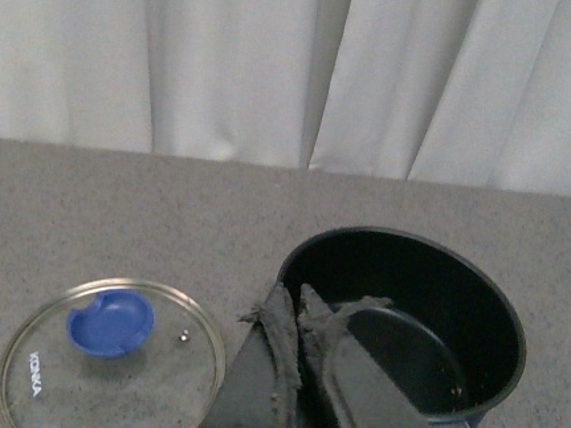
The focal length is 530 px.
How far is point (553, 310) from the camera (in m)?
0.497
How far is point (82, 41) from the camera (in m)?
0.586
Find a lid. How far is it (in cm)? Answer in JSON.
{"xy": [111, 373], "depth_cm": 40.3}
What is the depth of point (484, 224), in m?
0.600
